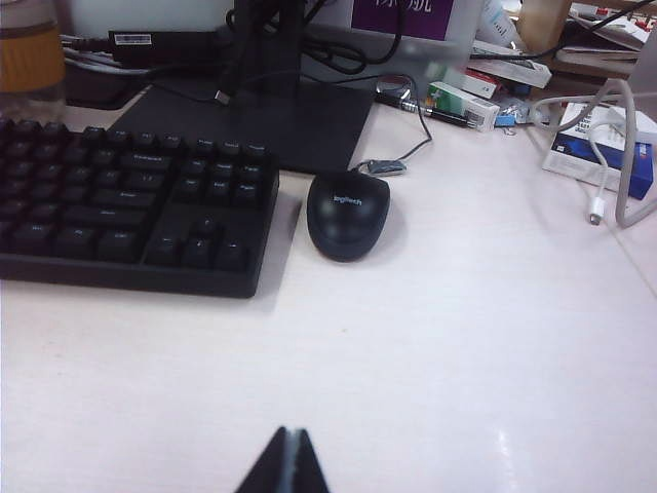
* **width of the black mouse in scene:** 5.9 centimetres
